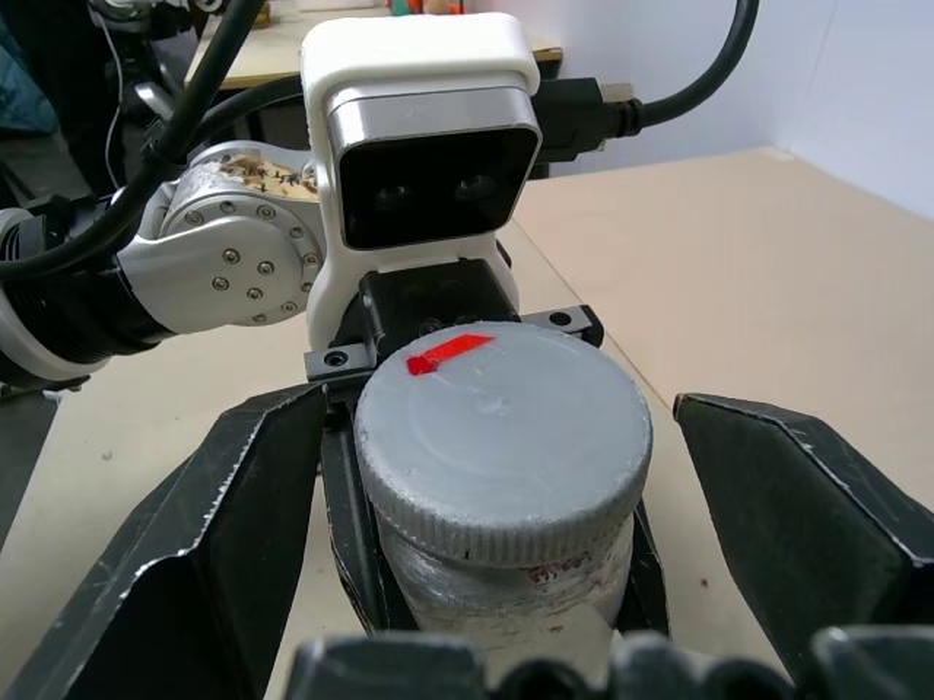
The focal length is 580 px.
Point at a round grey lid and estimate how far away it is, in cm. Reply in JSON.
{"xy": [504, 458], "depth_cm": 8.0}
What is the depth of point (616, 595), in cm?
9.3
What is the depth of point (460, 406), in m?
0.089
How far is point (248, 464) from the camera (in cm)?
6.8
